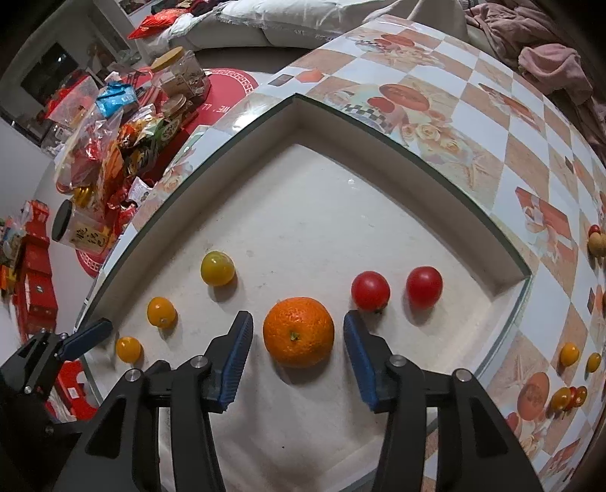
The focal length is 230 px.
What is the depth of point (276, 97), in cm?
19.6
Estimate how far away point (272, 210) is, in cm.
15.8
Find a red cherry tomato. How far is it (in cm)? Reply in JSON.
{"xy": [371, 291], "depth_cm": 11.4}
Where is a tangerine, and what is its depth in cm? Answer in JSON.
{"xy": [297, 327], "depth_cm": 10.4}
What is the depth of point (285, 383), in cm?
12.5
